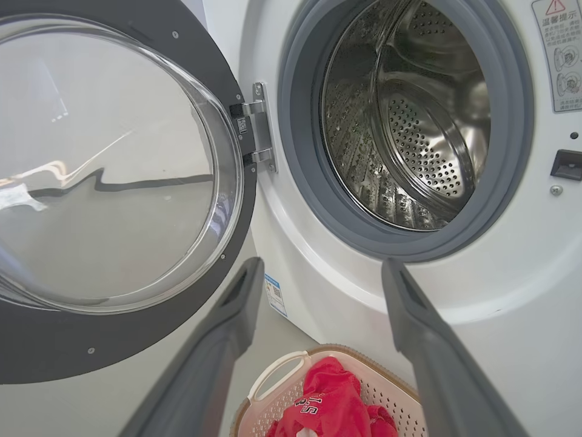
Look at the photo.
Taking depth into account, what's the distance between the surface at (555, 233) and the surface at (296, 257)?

37.3 cm

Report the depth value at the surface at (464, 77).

49.5 cm

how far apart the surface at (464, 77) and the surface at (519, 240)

37.7 cm

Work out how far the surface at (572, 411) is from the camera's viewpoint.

25.0 cm

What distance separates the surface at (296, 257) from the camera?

53.0 cm

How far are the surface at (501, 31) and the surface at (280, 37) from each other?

26.4 cm

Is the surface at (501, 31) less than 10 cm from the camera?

no

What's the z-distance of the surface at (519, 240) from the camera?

25.0 cm

